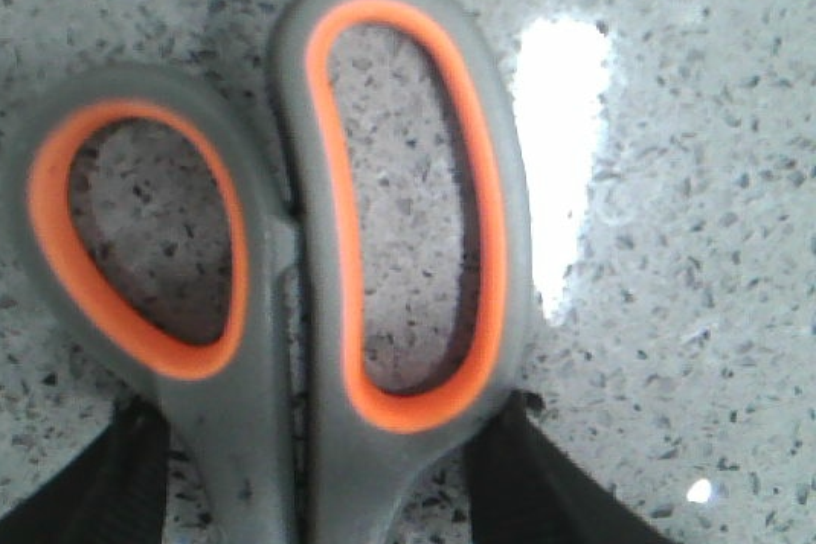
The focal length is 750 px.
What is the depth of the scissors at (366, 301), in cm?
11.3
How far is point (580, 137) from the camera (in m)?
0.116
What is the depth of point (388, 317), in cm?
12.2
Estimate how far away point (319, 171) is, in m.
0.109
